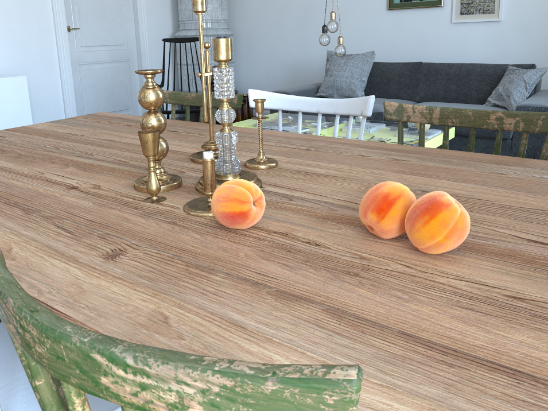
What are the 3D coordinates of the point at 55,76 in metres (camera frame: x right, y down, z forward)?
(-2.20, -1.30, 4.96)

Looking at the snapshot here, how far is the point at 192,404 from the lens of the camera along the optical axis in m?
0.35

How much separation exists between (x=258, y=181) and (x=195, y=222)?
0.23 m

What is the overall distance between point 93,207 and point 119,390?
2.09 ft

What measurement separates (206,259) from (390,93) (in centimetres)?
436

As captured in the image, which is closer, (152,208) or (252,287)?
(252,287)

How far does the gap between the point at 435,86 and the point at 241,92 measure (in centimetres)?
267

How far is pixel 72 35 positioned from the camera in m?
5.06

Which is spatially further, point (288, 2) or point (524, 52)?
point (288, 2)

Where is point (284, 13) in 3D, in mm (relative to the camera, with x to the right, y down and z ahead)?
(128, -2225, 5672)

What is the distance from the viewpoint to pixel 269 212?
35.7 inches

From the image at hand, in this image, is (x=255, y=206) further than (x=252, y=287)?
Yes

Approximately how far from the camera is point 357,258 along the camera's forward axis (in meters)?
0.72

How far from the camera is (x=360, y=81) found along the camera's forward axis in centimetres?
468

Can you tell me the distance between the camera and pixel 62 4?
4.82 m

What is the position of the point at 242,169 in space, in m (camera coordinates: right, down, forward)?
(-0.07, -0.08, 1.19)

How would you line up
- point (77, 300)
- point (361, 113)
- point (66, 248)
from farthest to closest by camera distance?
point (361, 113), point (66, 248), point (77, 300)

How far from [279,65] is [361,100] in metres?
4.68

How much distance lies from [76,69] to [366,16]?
311 cm

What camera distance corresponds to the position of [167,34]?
6.00 m

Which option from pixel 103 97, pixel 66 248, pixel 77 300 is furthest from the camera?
pixel 103 97

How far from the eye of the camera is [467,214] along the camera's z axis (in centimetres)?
70

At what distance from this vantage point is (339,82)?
4.73 m
